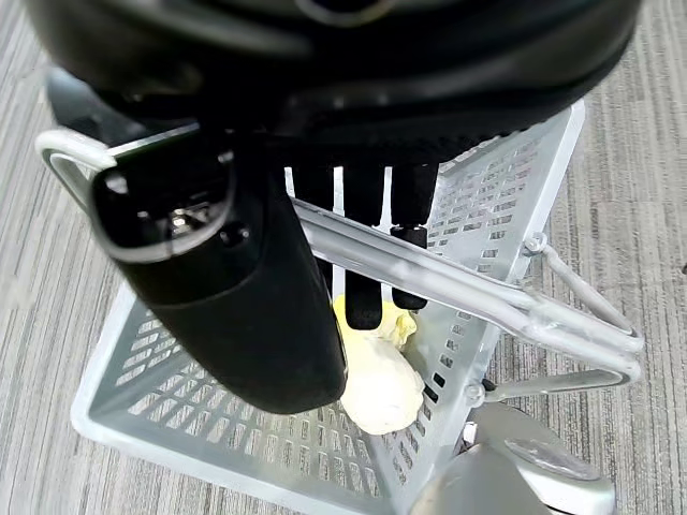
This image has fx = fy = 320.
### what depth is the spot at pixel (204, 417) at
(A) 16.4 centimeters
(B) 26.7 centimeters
B

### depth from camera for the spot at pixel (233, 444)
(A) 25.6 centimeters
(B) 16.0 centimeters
A

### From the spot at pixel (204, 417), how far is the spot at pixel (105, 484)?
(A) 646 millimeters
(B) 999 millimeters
A

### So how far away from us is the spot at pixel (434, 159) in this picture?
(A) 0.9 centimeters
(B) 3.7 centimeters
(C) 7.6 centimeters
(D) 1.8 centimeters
C

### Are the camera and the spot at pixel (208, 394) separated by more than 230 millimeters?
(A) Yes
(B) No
A

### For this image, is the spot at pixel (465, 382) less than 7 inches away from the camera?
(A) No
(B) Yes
A

